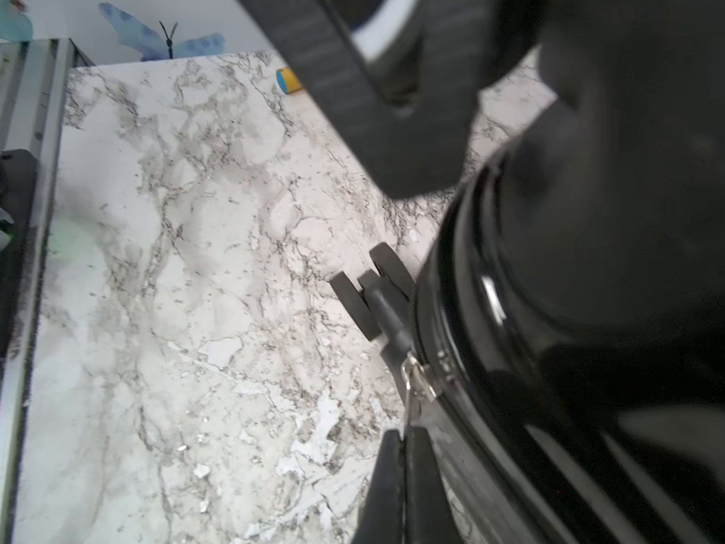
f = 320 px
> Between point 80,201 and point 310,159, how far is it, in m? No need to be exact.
Estimated: 0.21 metres.
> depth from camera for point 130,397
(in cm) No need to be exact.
That's 24 centimetres.
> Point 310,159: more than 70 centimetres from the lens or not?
No.
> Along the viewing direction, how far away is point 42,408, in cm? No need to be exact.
Roughly 23 centimetres.
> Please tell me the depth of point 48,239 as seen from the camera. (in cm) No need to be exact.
That's 30 centimetres.
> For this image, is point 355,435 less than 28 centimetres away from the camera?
Yes.
